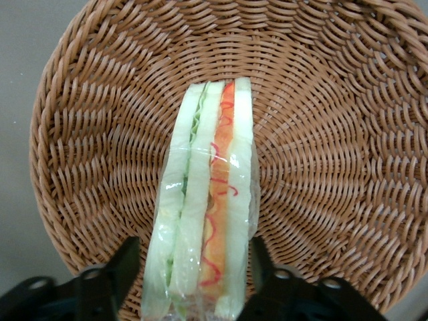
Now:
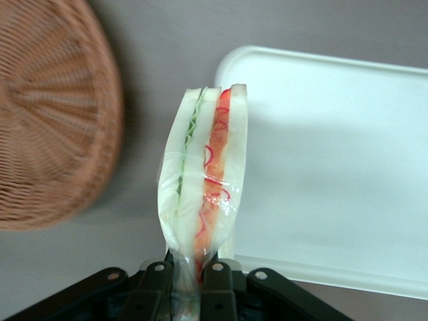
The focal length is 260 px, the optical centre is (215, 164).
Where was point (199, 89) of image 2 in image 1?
moved
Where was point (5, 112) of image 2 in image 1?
hidden
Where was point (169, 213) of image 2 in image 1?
moved
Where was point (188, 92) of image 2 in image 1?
moved
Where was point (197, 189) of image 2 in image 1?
moved
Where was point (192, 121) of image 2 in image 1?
moved
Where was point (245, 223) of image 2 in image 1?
out of view
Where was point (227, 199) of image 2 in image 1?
moved
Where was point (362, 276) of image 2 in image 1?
out of view
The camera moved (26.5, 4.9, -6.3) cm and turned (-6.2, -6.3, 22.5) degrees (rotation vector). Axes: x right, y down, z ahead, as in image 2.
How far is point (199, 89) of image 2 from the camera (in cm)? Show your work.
Match in image 1: it moved, so can't triangulate
Depth by eye ≈ 18.3 cm
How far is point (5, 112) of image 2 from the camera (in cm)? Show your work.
Match in image 1: hidden, so can't triangulate
Depth by eye ≈ 28.7 cm
